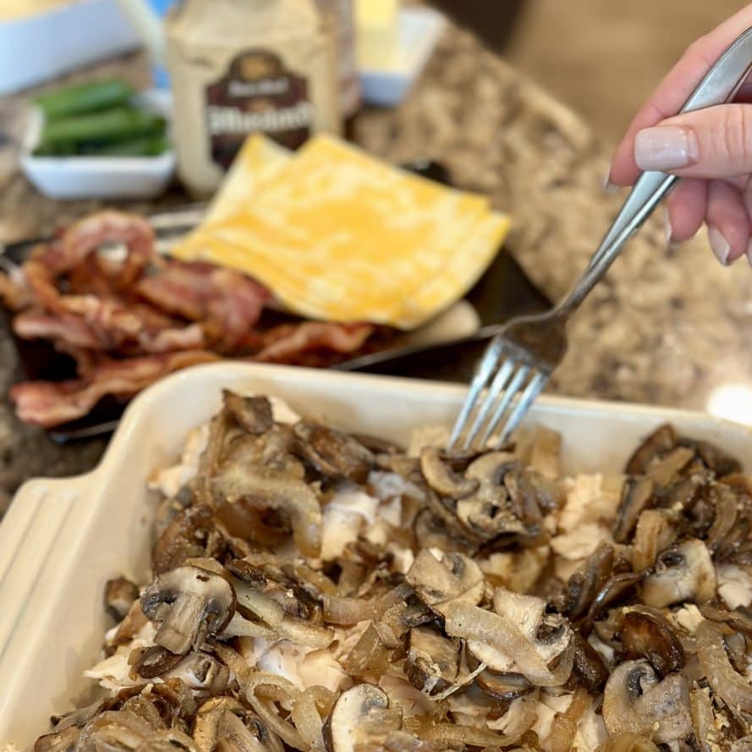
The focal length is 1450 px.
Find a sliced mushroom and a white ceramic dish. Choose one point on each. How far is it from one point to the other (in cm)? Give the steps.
Sliced mushroom: pixel (242, 749), depth ≈ 40.7 cm
White ceramic dish: pixel (99, 167), depth ≈ 68.8 cm
Offset across the image ≈ 24.0 cm
Depth offset = 68.8 − 40.7 = 28.1 cm
Total distance = √(offset across the image² + depth offset²) = √(24.0² + 28.1²) = 37.0 cm
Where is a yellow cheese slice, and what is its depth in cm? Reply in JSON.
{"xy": [347, 235], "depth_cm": 64.6}
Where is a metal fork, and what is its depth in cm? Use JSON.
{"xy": [545, 332], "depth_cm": 50.0}
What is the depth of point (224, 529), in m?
0.465
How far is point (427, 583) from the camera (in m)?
0.432
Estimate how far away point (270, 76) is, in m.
0.669
